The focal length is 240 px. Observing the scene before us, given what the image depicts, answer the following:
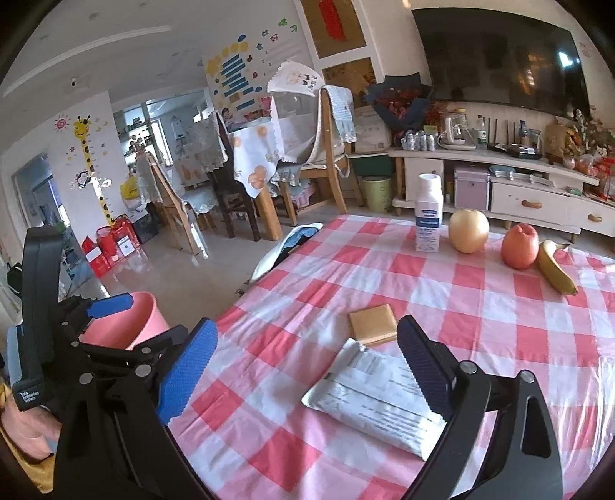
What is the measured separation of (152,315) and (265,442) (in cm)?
27.9

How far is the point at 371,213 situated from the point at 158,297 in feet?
5.355

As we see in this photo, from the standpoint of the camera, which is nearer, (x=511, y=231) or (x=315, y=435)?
(x=315, y=435)

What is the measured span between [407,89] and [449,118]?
35.8 cm

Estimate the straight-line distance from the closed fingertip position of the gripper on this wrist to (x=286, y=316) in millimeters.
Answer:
224

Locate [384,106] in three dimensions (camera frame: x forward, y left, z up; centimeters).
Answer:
(117.7, -45.1, 89.4)

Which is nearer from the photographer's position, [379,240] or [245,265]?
[379,240]

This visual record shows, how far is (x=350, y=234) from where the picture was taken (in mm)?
515

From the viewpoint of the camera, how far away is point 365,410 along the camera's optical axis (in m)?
0.183

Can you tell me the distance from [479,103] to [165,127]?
4998mm

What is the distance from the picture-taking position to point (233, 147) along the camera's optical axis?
4.067 feet

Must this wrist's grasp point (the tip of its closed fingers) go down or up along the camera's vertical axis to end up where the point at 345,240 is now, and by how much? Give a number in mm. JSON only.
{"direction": "up", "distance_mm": 66}

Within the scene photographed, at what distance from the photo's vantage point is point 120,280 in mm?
1858

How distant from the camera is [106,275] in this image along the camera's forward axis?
6.798ft

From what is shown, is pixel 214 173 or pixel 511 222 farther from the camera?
pixel 214 173

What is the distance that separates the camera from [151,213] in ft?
8.899

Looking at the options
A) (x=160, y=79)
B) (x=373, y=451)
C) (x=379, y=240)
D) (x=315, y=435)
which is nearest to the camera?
(x=373, y=451)

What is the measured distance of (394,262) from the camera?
1.295 ft

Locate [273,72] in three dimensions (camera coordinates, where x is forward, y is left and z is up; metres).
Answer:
(1.682, 0.329, 1.665)

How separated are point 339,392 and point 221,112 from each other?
9.739ft

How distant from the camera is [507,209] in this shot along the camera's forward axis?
986 millimetres

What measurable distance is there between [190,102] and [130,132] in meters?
1.525

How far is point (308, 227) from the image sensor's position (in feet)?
1.818

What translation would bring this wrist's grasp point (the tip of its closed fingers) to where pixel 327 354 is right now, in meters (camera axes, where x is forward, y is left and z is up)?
(0.140, -0.021, -0.085)

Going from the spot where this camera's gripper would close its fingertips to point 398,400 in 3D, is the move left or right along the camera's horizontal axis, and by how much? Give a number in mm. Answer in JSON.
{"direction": "right", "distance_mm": 83}

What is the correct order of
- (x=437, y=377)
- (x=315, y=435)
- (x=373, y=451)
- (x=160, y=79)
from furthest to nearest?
(x=160, y=79) > (x=315, y=435) > (x=373, y=451) > (x=437, y=377)

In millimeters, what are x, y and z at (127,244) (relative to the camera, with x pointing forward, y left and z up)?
(2331, 2278, 126)
